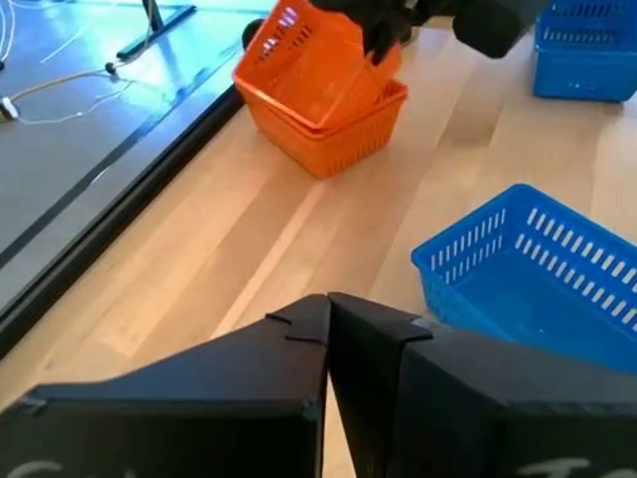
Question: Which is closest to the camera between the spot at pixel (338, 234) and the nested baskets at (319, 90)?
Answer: the spot at pixel (338, 234)

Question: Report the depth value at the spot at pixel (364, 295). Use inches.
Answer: roughly 13.7 inches

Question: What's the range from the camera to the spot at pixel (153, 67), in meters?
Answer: roughly 2.616 meters

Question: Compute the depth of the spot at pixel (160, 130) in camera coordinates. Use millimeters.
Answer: roughly 2075 millimeters

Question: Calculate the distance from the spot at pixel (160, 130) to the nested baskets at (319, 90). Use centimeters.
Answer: roughly 177.3 centimeters

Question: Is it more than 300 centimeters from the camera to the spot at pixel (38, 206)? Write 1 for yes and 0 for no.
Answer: 0

